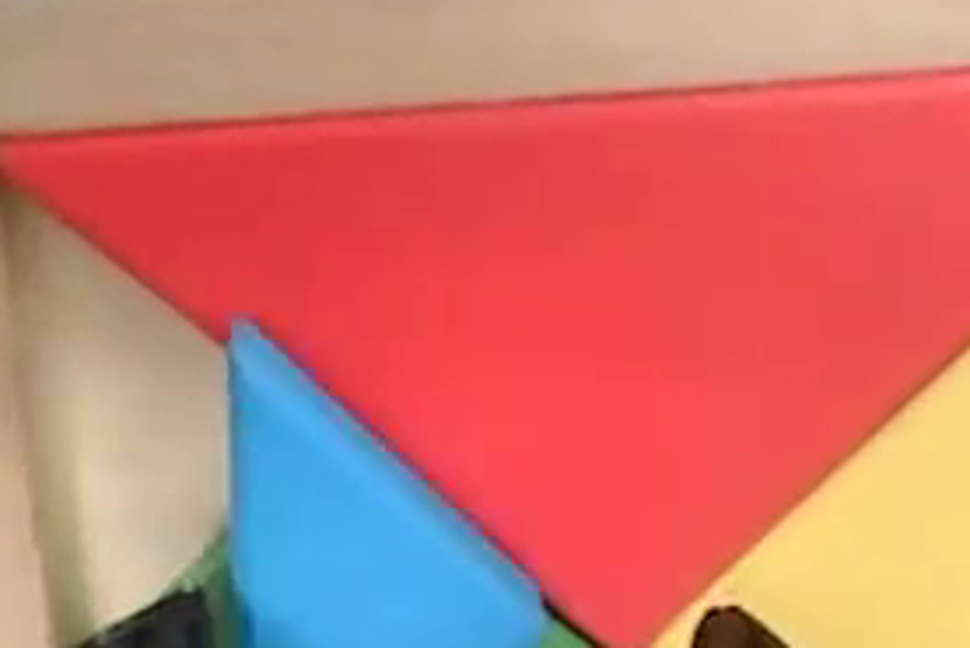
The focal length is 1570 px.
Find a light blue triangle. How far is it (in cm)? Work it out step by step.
Position in the image: (379, 607)
Opposite edges: (236, 597), (537, 592)
Size in pixels = √((537 - 236)² + (597 - 592)²) = 301 px
True size ≈ 2.3 cm
Distance from the camera = focal length × true size / size in pixels = 1570 × 2.3 / 301 = 12.0 cm
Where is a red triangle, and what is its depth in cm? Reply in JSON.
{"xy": [621, 316], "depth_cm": 12.2}
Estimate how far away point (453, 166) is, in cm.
11.7
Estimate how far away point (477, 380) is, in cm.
12.3
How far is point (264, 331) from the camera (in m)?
0.120
